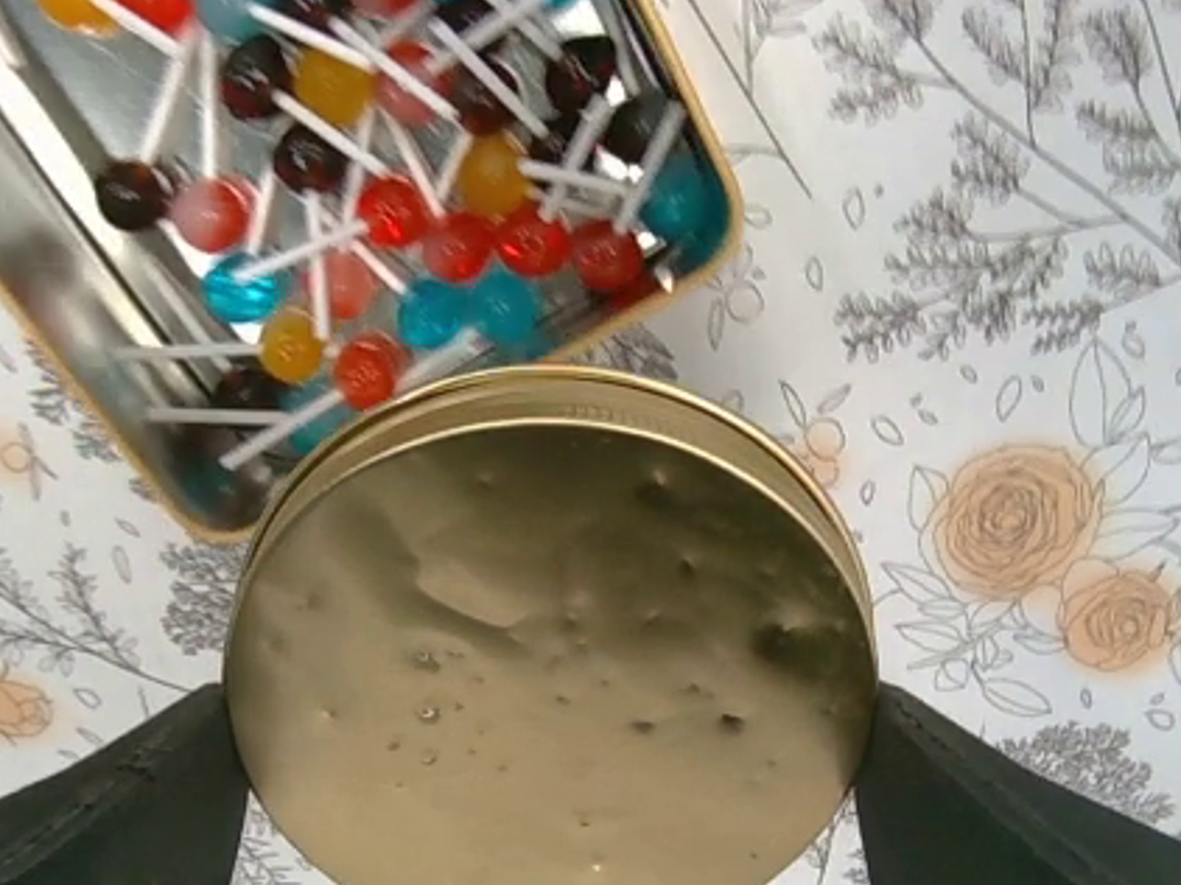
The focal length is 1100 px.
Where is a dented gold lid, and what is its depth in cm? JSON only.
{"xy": [549, 670], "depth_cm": 13.2}
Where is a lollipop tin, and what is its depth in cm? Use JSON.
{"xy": [295, 152], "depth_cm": 20.6}
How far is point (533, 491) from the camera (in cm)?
12.1
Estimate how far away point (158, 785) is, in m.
0.11
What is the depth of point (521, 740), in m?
0.14
